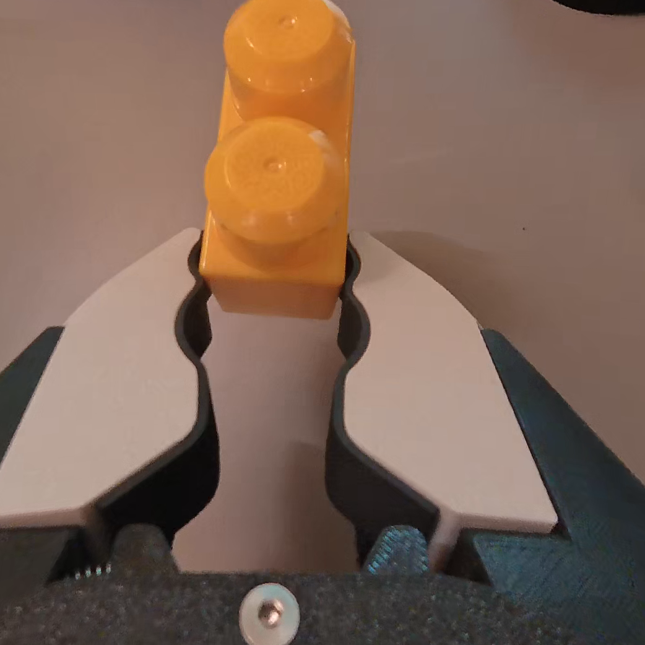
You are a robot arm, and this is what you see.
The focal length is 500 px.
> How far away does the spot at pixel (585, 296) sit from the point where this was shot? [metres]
0.190 metres
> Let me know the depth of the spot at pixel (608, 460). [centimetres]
7.6 centimetres
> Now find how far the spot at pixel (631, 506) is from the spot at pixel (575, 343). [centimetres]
12.6 centimetres
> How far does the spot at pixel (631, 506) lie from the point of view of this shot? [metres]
0.071 metres
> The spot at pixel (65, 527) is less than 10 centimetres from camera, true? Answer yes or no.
yes
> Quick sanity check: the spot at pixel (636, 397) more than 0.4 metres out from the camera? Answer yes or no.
no
